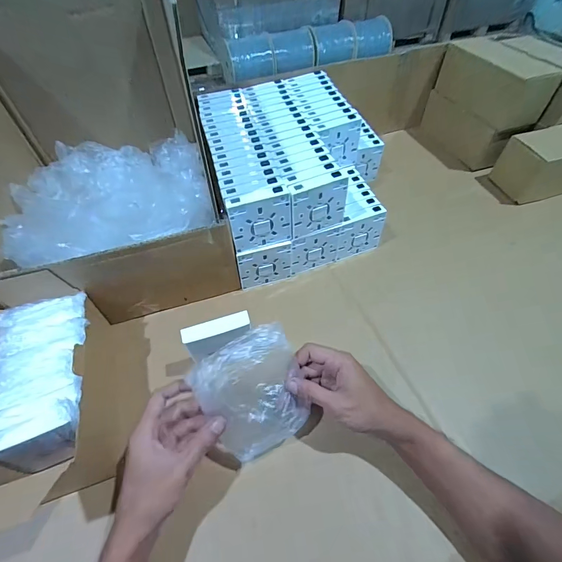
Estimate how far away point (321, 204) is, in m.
0.467
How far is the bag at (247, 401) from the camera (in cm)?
37.1
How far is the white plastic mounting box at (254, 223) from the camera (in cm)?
46.2
